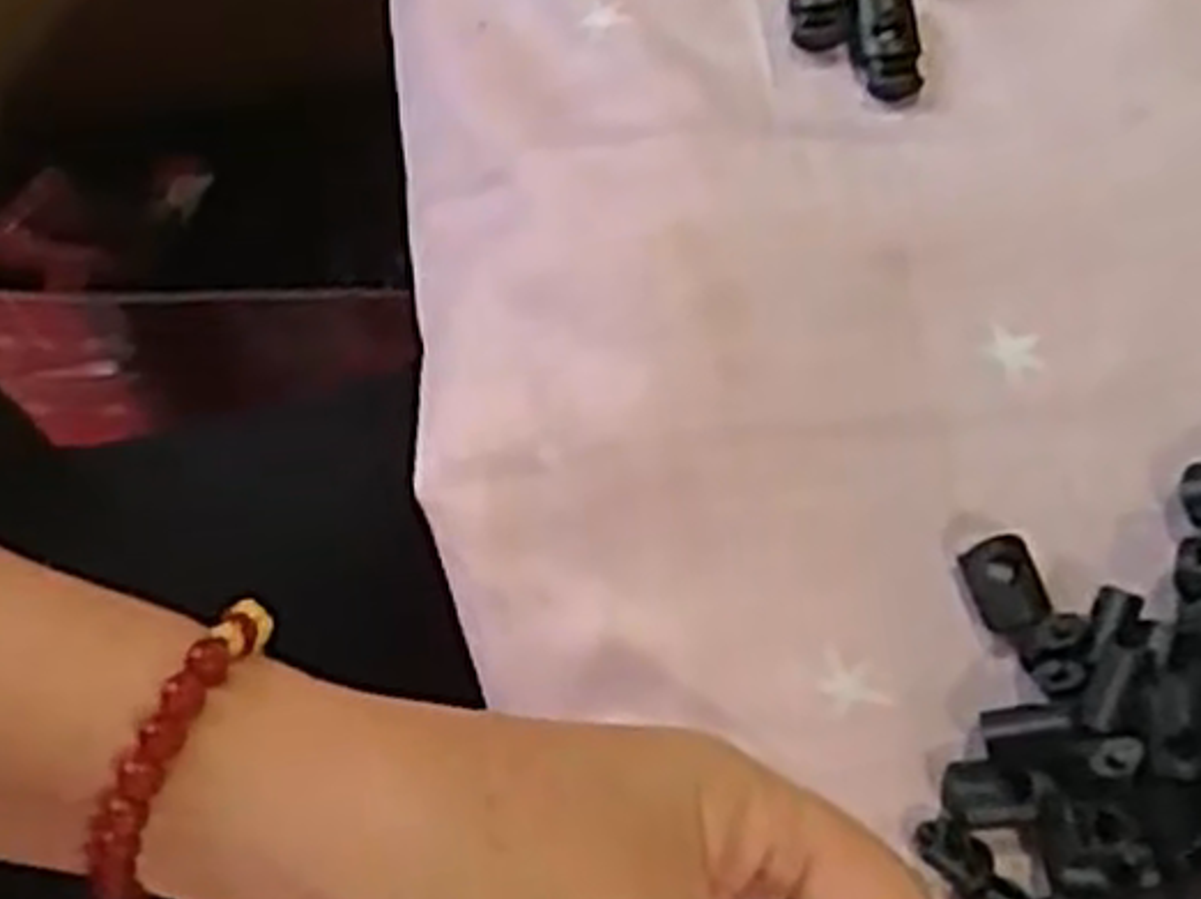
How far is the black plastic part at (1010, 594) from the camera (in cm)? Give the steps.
Endpoints: (984, 538), (1030, 636)
Actual size ≈ 2.3 cm
Size in pixels = √((1030 − 984)² + (636 − 538)²) = 108 px
Focal length ≈ 1630 px
Distance from the camera = focal length × actual size / size in pixels = 1630 × 2.3 / 108 = 34.7 cm
